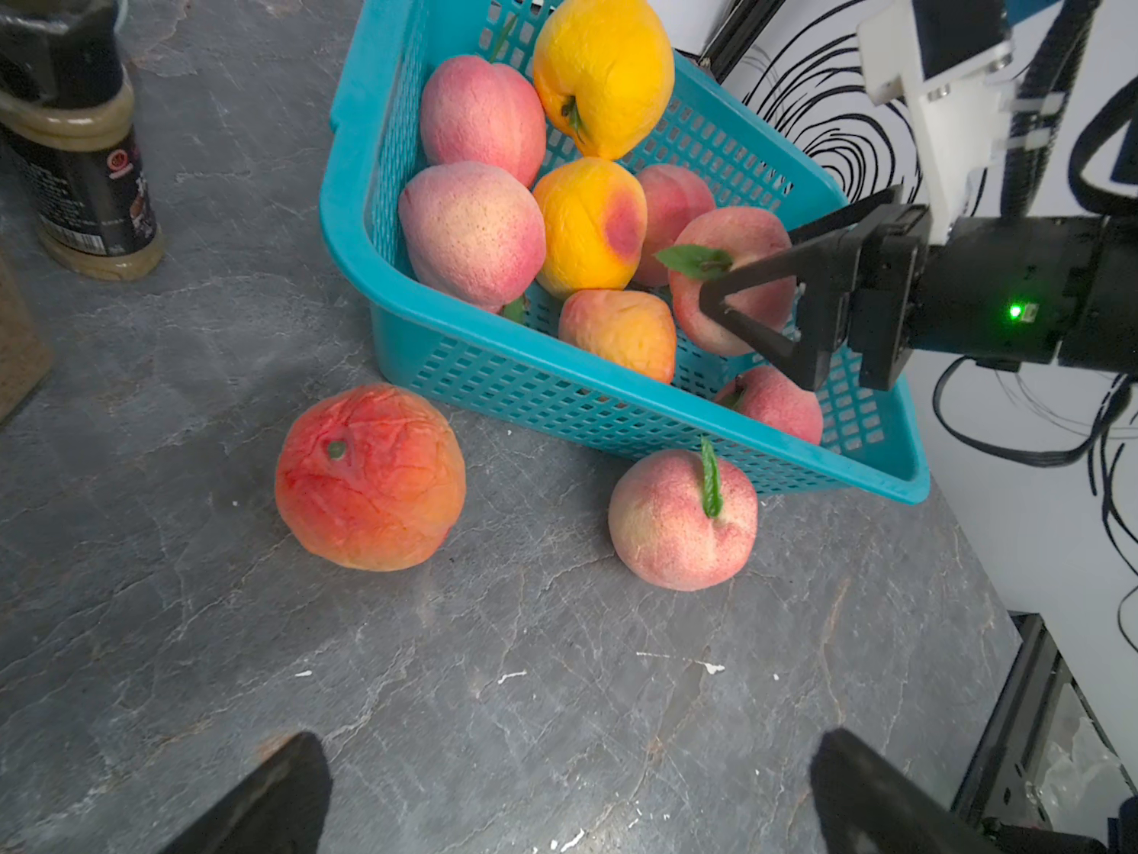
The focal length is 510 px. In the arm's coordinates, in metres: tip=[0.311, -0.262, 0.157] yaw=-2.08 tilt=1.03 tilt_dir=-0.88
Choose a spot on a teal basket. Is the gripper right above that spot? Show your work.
Teal basket: pixel (348, 239)
Where the gripper would land: (380, 741)
Gap right in the picture ≈ -0.054 m
Gap up in the picture ≈ 0.135 m
Picture right, in the arm's axes = (cos(yaw), sin(yaw)) = (cos(-2.08), sin(-2.08)) = (-0.487, -0.873)
Picture up, in the arm's axes = (-sin(yaw), cos(yaw)) = (0.873, -0.487)
Move = gap right × picture right + gap up × picture up = -0.054 × (-0.487, -0.873) + 0.135 × (0.873, -0.487) = (0.144, -0.019) m
Target = tip + move = (0.311, -0.262) + (0.144, -0.019) = (0.455, -0.281) m
Length of the move = √(0.144² + (-0.019)²) = 0.145 m
Lined up (within 0.02 m)? 0.145 ≥ 0.02, so no
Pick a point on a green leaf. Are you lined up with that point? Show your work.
Green leaf: pixel (695, 262)
Where the gripper would land: (380, 741)
Gap right in the picture ≈ 0.116 m
Gap up in the picture ≈ 0.224 m
Picture right, in the arm's axes = (cos(yaw), sin(yaw)) = (cos(-2.08), sin(-2.08)) = (-0.487, -0.873)
Picture up, in the arm's axes = (-sin(yaw), cos(yaw)) = (0.873, -0.487)
Move = gap right × picture right + gap up × picture up = 0.116 × (-0.487, -0.873) + 0.224 × (0.873, -0.487) = (0.139, -0.210) m
Target = tip + move = (0.311, -0.262) + (0.139, -0.210) = (0.450, -0.472) m
Length of the move = √(0.139² + (-0.210)²) = 0.252 m
Lined up (within 0.02 m)? 0.252 ≥ 0.02, so no
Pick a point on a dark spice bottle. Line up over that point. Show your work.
Dark spice bottle: pixel (69, 159)
Where the gripper would land: (380, 741)
Gap right in the picture ≈ -0.139 m
Gap up in the picture ≈ 0.163 m
Picture right, in the arm's axes = (cos(yaw), sin(yaw)) = (cos(-2.08), sin(-2.08)) = (-0.487, -0.873)
Picture up, in the arm's axes = (-sin(yaw), cos(yaw)) = (0.873, -0.487)
Move = gap right × picture right + gap up × picture up = -0.139 × (-0.487, -0.873) + 0.163 × (0.873, -0.487) = (0.210, 0.042) m
Target = tip + move = (0.311, -0.262) + (0.210, 0.042) = (0.521, -0.220) m
Length of the move = √(0.210² + 0.042²) = 0.214 m
Lined up already (within 0.02 m)? 0.214 ≥ 0.02, so no
